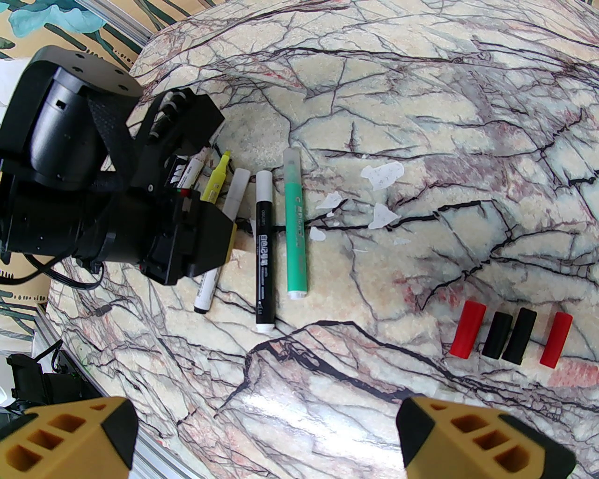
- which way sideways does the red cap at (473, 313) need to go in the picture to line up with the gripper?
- left
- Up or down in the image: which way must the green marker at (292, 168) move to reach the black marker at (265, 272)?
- down
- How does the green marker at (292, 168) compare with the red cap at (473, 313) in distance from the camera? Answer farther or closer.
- farther
